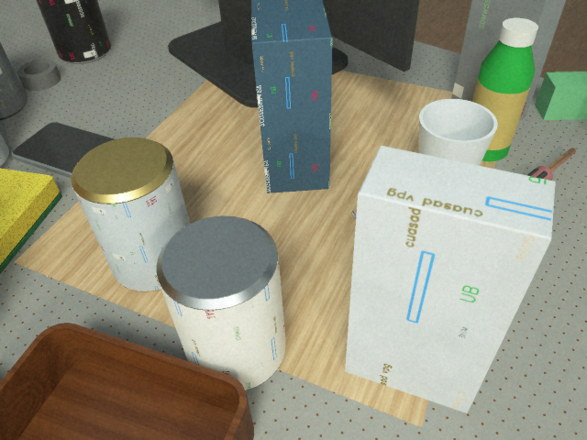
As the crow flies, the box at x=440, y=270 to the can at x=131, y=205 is 21.3 cm.
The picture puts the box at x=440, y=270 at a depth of 25.9 cm.
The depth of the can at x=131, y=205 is 35.4 cm.
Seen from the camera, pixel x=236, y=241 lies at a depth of 31.5 cm.
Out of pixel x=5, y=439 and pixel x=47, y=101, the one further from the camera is pixel x=47, y=101.
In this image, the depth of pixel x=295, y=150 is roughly 47.1 cm.
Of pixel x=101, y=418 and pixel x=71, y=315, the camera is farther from pixel x=71, y=315.
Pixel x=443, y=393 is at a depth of 33.9 cm.
